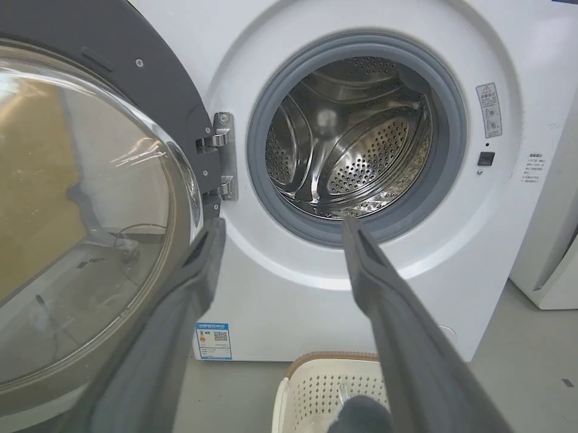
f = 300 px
Of the door at (x=159, y=77) and the surface at (x=538, y=219), the one in front from the camera's view is the door at (x=159, y=77).
As far as I can tell, the surface at (x=303, y=292) is 55.0 centimeters from the camera.
Seen from the camera, the surface at (x=542, y=63) lies at a depth of 37.4 centimeters.
